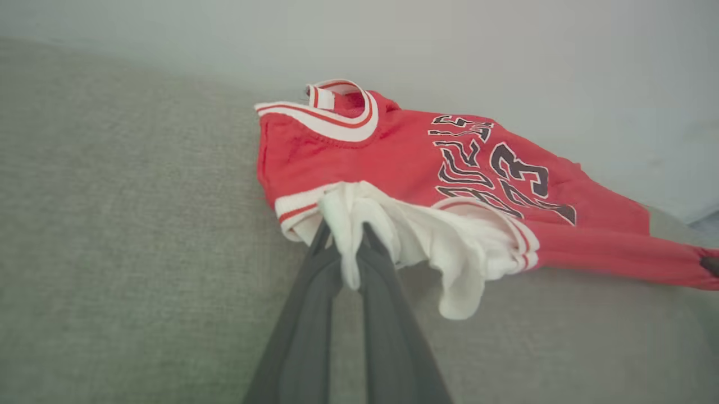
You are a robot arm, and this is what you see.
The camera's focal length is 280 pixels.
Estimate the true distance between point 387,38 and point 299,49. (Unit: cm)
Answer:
~11.8 centimeters
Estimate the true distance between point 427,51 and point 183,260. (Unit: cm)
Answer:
~36.8 centimeters
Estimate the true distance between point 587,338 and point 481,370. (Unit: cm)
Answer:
~11.2 centimeters
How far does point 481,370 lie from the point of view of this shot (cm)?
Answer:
It's roughly 14.9 centimeters from the lens.
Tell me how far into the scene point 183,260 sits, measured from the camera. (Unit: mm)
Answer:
Approximately 135 millimeters.
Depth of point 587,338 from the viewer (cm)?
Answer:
19.4 centimeters.
